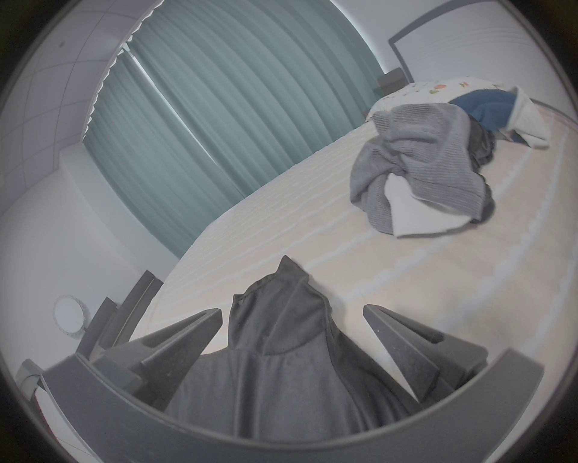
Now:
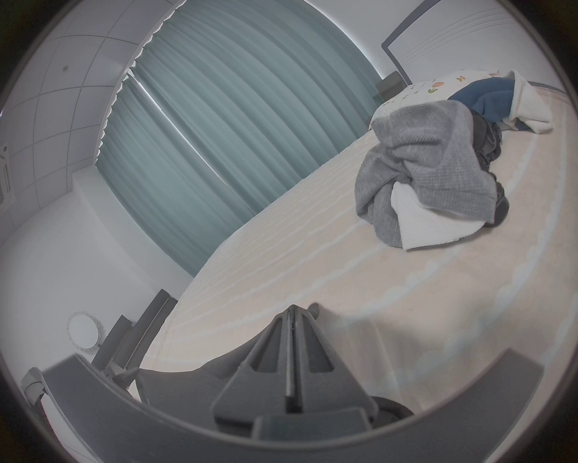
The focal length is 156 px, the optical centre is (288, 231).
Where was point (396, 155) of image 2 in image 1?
[393, 148]
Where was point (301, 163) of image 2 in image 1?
[295, 149]
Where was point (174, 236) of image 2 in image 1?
[160, 216]
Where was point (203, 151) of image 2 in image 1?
[195, 129]
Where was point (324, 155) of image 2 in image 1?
[318, 142]
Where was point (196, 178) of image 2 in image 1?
[186, 157]
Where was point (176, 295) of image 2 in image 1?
[162, 277]
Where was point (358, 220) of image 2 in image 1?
[351, 206]
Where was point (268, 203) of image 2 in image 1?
[259, 186]
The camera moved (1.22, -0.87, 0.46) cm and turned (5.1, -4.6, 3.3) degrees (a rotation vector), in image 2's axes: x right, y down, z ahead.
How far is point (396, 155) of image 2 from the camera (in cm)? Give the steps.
Match in image 1: (393, 148)
Lens distortion: too large to triangulate
Depth by eye ≈ 18.0 cm
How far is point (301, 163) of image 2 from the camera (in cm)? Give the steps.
Match in image 1: (295, 149)
Lens distortion: too large to triangulate
Depth by eye ≈ 124.6 cm
